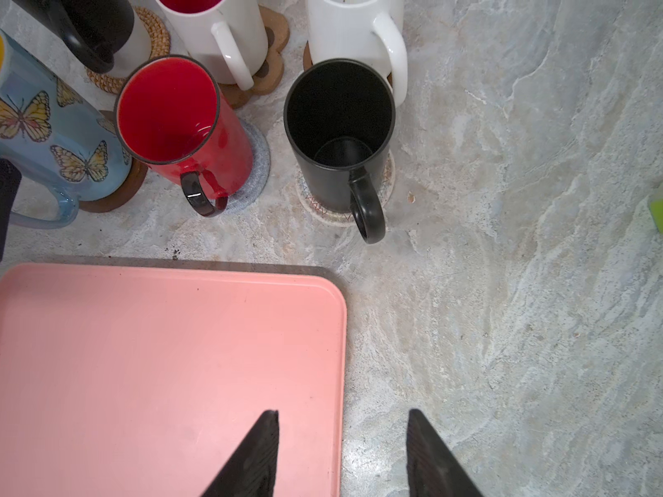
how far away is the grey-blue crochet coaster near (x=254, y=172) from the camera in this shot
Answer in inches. 12.3 in
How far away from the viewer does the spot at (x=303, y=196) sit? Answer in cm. 30.2 cm
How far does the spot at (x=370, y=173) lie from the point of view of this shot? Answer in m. 0.221 m
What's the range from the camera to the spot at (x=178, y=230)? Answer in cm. 31.5 cm
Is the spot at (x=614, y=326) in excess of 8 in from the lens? yes
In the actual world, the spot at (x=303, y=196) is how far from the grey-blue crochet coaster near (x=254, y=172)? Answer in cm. 6.1 cm
